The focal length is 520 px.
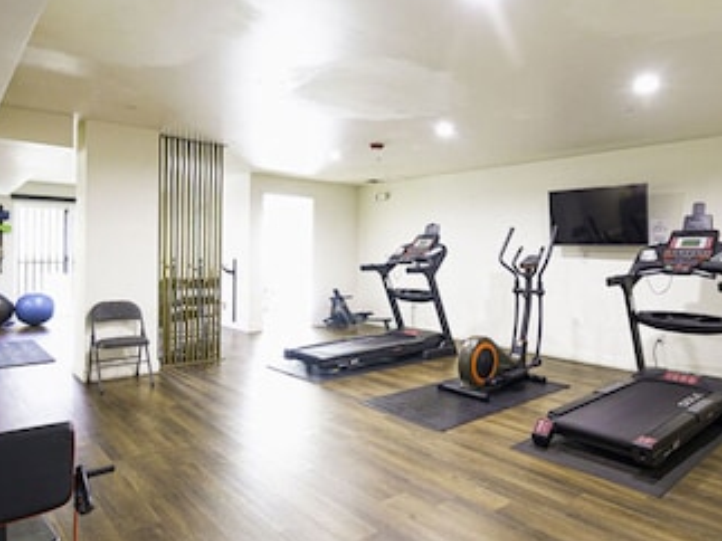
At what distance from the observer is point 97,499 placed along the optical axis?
306 cm

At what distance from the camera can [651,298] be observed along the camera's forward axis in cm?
595

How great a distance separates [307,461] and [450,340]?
3.76 m

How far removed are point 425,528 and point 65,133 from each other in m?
4.91

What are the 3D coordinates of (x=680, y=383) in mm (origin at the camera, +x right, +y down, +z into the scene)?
(2852, 978, 4663)

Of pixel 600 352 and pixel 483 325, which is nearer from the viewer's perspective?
pixel 600 352

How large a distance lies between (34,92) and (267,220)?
17.8 ft

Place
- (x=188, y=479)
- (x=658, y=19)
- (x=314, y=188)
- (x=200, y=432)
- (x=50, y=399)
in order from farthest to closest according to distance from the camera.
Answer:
(x=314, y=188)
(x=50, y=399)
(x=200, y=432)
(x=188, y=479)
(x=658, y=19)

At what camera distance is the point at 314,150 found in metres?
6.63

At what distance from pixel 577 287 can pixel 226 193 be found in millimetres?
5724

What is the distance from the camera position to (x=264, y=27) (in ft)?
9.60

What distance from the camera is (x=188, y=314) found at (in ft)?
20.7

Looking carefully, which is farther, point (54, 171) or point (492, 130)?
point (54, 171)

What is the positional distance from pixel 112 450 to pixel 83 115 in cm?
326

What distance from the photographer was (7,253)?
979cm

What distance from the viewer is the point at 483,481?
10.7 feet

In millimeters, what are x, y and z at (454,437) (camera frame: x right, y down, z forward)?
(711, 1228, 3991)

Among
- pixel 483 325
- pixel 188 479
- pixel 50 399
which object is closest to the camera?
pixel 188 479

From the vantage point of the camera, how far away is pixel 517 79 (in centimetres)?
377

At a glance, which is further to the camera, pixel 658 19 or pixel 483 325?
pixel 483 325

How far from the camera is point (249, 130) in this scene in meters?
5.59

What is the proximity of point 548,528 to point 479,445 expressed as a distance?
109cm

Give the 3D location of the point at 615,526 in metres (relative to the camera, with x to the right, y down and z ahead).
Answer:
(1.31, 1.30, 2.75)
